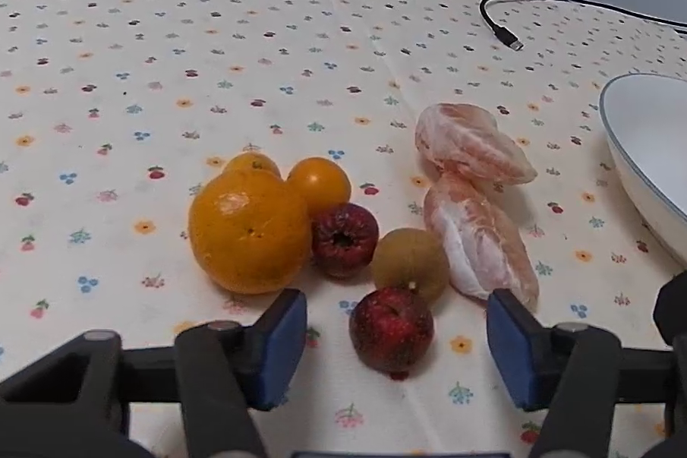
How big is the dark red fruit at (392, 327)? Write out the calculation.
Actual size ≈ 2.6 cm
Endpoints: (361, 359), (422, 298)
Size in the image = √((422 − 361)² + (359 − 298)²) = 86 px
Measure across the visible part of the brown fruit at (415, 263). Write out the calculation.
Actual size ≈ 2.6 cm
Endpoints: (375, 250), (449, 274)
Size in the image = √((449 − 375)² + (274 − 250)²) = 78 px
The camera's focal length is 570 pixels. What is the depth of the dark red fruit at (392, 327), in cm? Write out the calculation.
Depth = focal length × actual size / size in the image = 570 × 2.6 / 86 = 17.2 cm
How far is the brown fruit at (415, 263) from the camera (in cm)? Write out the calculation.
Depth = focal length × actual size / size in the image = 570 × 2.6 / 78 = 19.0 cm
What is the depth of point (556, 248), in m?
0.23
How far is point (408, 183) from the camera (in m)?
0.25
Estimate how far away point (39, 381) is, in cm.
7.5
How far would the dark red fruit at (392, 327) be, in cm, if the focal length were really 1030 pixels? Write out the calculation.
Depth = focal length × actual size / size in the image = 1030 × 2.6 / 86 = 31.1 cm
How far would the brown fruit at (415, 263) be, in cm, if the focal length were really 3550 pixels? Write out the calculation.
Depth = focal length × actual size / size in the image = 3550 × 2.6 / 78 = 118.3 cm
